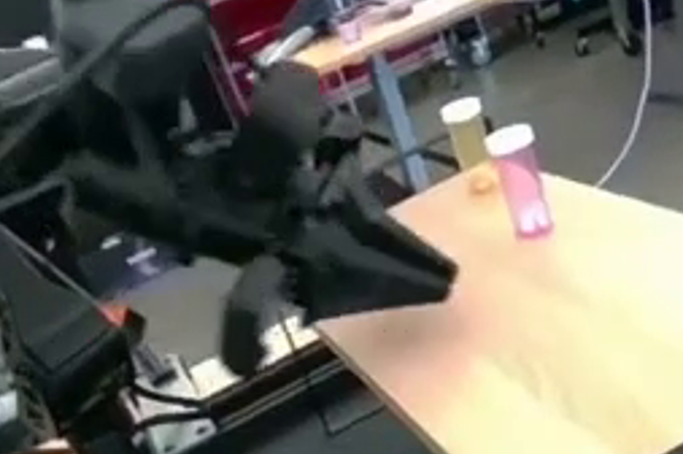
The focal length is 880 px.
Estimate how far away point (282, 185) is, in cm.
44.0
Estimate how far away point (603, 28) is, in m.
4.479
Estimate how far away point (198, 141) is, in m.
0.440
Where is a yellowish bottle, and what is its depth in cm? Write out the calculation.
Location: (462, 136)
Edges: (459, 98), (469, 167)
Size in pixels = sqrt((469 - 459)**2 + (167 - 98)**2) = 70 px
Real size ~ 4.8 cm
Distance from the camera = focal length * real size / size in pixels = 880 * 4.8 / 70 = 60.3 cm
